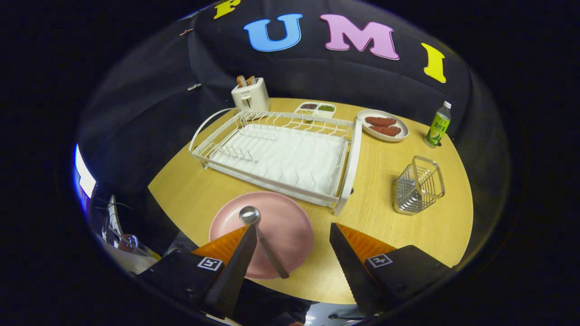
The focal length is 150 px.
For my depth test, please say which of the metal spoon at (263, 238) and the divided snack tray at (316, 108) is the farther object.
divided snack tray
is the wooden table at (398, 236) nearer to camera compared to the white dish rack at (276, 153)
yes
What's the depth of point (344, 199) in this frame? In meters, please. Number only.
0.199
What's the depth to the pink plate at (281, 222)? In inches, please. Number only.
10.2
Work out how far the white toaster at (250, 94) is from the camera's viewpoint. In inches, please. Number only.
17.7
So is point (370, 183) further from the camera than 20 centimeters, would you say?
yes
